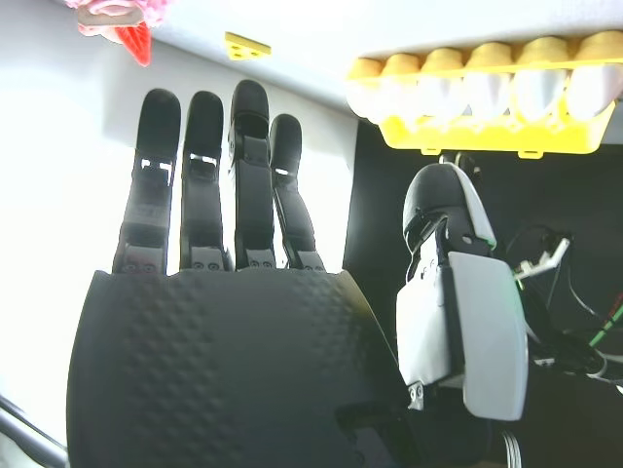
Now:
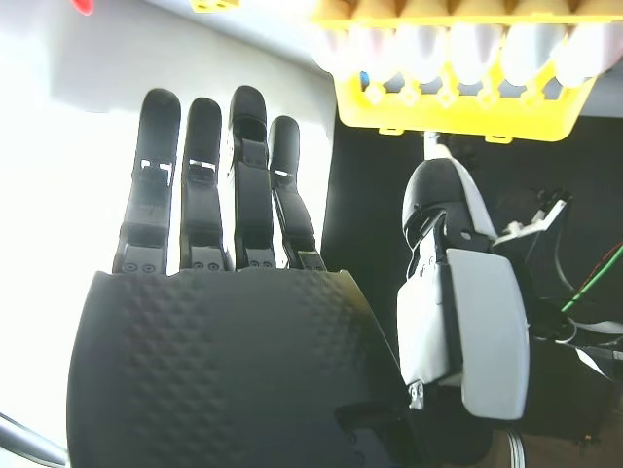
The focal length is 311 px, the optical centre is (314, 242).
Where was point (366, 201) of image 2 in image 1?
[386, 229]
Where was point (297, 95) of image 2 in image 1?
[320, 130]
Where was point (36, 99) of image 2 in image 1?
[91, 136]
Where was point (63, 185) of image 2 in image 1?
[108, 212]
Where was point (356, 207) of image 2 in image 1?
[377, 235]
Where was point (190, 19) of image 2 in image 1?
[226, 65]
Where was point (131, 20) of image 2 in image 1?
[176, 68]
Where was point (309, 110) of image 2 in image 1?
[331, 144]
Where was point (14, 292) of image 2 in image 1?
[58, 309]
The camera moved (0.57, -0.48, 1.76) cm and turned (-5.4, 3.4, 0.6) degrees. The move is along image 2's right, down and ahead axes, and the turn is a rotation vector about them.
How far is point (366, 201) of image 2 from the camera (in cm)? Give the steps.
Match in image 1: (386, 229)
Lens distortion: small
Corrected for the turn = (386, 229) rotated by (5.4, -3.4, -0.6) degrees = (367, 199)
Disparity in y = 199 - 201 = -2 px, too small to triangulate
Depth by eye ≈ 68.7 cm
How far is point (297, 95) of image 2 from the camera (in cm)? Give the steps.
Match in image 1: (320, 130)
Lens distortion: small
Corrected for the turn = (320, 130) rotated by (5.4, -3.4, -0.6) degrees = (300, 96)
Disparity in x = 300 - 297 = 3 px, too small to triangulate
Depth by eye ≈ 55.5 cm
